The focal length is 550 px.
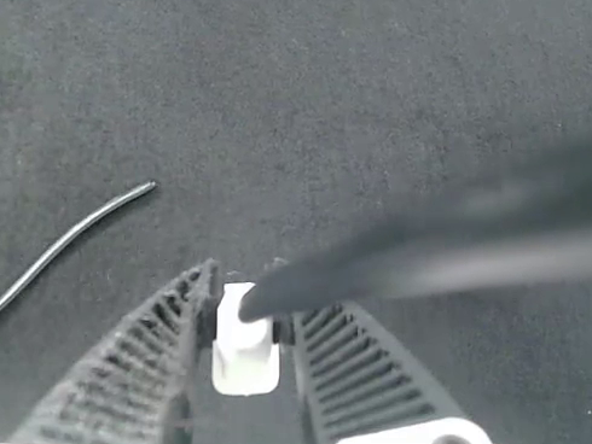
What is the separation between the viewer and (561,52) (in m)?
0.27

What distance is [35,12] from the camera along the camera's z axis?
234 millimetres

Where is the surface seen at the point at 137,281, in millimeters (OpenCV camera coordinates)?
(-63, 24, 216)

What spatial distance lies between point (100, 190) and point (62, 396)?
14.8 cm

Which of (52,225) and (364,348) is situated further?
(52,225)

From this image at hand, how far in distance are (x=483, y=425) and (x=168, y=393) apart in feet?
0.57

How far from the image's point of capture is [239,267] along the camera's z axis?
0.22 metres

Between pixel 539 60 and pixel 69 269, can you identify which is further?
pixel 539 60

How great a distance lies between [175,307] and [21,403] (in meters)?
0.13

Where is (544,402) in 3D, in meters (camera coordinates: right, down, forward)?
(0.100, 0.073, 0.229)

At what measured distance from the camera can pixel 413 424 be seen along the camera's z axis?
84 mm

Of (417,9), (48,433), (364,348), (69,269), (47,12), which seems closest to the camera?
(48,433)

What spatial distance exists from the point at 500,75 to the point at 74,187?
198 mm

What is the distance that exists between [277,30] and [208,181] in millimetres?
79

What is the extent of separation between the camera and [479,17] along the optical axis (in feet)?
0.87

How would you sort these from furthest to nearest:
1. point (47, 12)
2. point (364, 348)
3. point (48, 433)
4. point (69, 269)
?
point (47, 12)
point (69, 269)
point (364, 348)
point (48, 433)

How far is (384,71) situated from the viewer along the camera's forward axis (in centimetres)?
25.2

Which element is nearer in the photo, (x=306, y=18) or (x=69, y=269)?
(x=69, y=269)

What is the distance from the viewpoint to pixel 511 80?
0.852 feet

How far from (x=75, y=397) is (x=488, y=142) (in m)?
0.21

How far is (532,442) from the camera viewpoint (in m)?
0.22

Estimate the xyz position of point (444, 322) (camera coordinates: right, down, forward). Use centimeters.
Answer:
(6.1, 4.2, 23.0)

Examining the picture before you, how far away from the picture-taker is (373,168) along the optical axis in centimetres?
24.1
